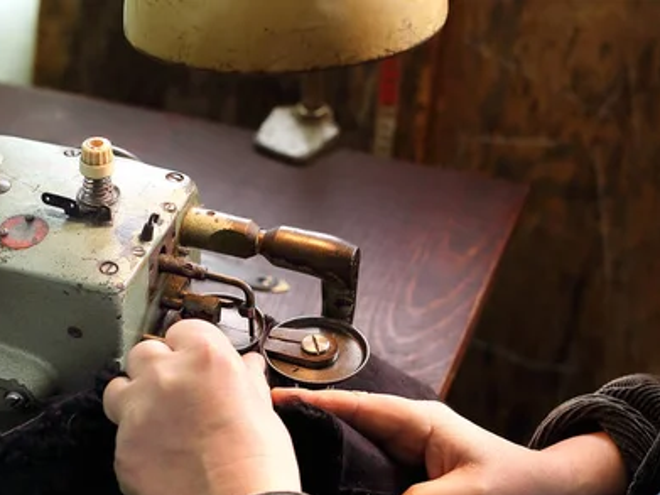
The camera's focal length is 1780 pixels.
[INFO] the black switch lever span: 0.040 m
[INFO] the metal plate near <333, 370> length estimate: 0.060 m
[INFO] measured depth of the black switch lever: 0.990 m
